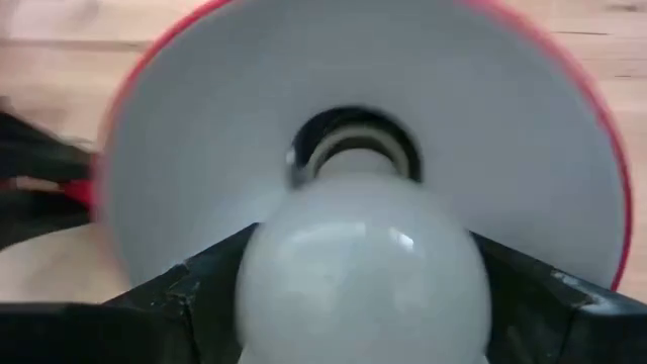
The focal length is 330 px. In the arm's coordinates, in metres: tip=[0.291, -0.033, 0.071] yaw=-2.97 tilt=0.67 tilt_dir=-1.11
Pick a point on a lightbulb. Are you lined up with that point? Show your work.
Lightbulb: at (359, 273)
Where the gripper would land, going straight down: (362, 242)
Error right in the picture ≈ 0.004 m
Error up in the picture ≈ -0.011 m
Picture right, in the arm's axes = (cos(yaw), sin(yaw)) = (cos(-2.97), sin(-2.97)) = (-0.985, -0.171)
Picture up, in the arm's axes = (-sin(yaw), cos(yaw)) = (0.171, -0.985)
Move = error right × picture right + error up × picture up = 0.004 × (-0.985, -0.171) + (-0.011) × (0.171, -0.985) = (-0.006, 0.010) m
New position = tip + move = (0.291, -0.033) + (-0.006, 0.010) = (0.285, -0.023) m
Distance to move = √((-0.006)² + 0.010²) = 0.012 m
Lined up (within 0.02 m)? 0.012 < 0.02, so yes
